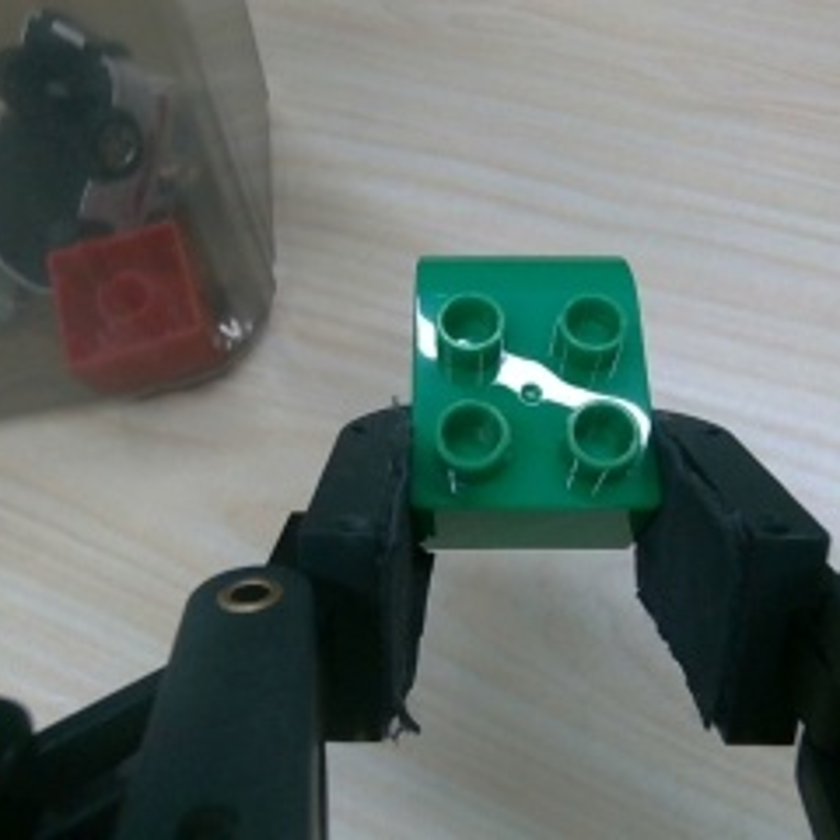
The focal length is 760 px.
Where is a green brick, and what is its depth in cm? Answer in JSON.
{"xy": [533, 463], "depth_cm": 9.3}
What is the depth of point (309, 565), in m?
0.072
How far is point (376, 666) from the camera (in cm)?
7.4
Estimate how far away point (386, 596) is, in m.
0.073
